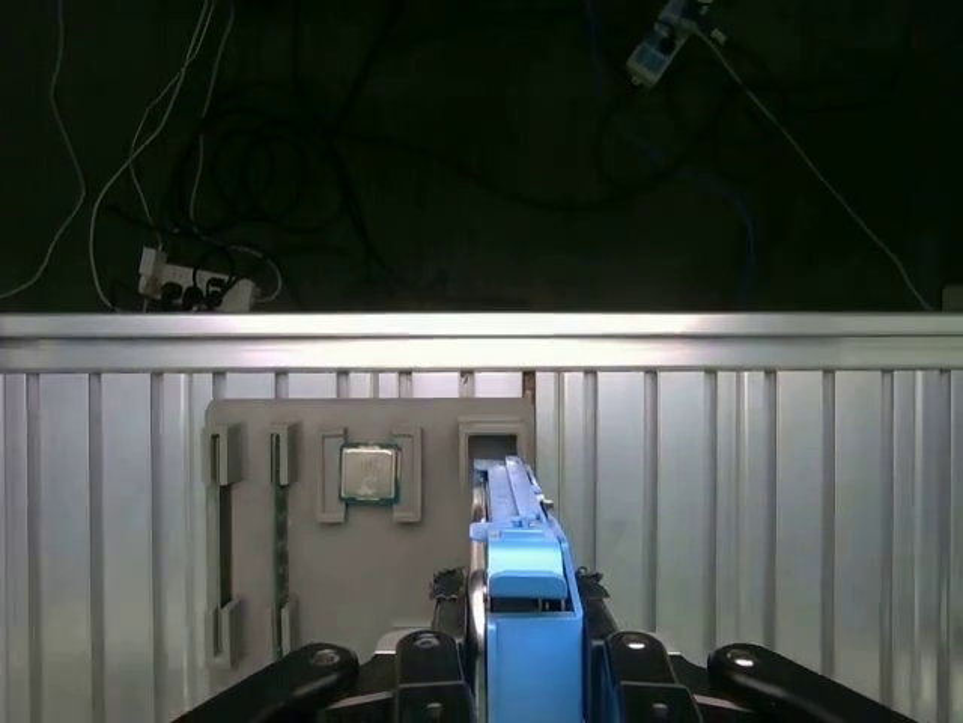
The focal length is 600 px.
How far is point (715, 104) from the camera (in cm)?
118.3
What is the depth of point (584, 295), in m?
1.195
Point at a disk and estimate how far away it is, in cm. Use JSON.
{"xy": [519, 580], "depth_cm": 13.7}
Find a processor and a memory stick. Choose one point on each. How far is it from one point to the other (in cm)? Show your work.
Processor: at (364, 475), depth ~ 36.0 cm
Memory stick: at (279, 529), depth ~ 35.5 cm
Difference across the image ~ 6.0 cm
Depth difference = 36.0 - 35.5 = 0.5 cm
Distance = sqrt(difference across the image**2 + depth difference**2) = sqrt(6.0**2 + 0.5**2) = 6.0 cm
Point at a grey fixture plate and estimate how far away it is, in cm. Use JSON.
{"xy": [376, 580], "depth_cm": 37.3}
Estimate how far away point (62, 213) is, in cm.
119.4
